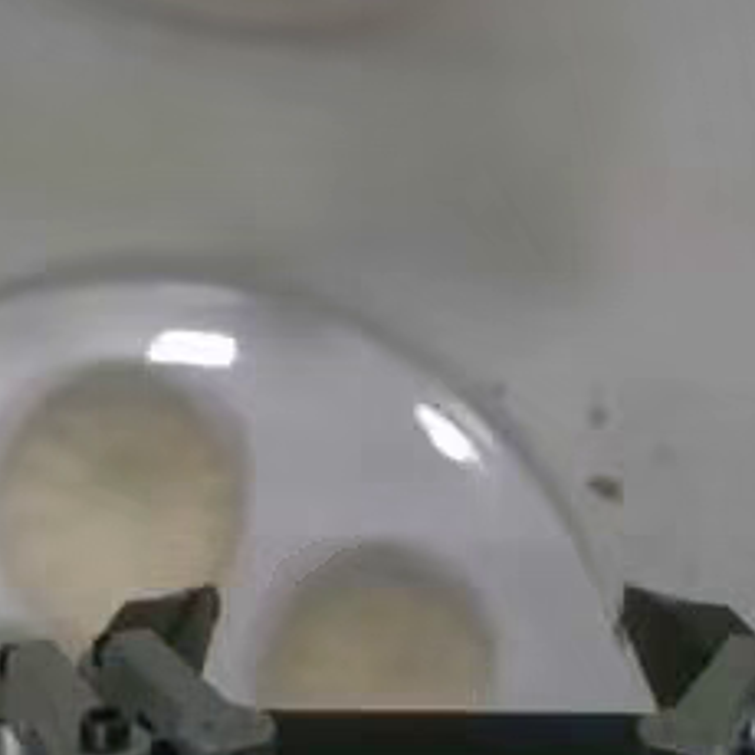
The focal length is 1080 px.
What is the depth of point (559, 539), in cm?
38.2
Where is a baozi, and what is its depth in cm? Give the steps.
Location: (369, 628)
Endpoints: (270, 625), (490, 625)
Span in pixels = 490 - 270 = 220 px
True span ~ 7.6 cm
Depth = focal length * true span / span in pixels = 1080 * 7.6 / 220 = 37.3 cm
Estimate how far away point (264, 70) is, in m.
0.392
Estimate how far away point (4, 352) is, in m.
0.344
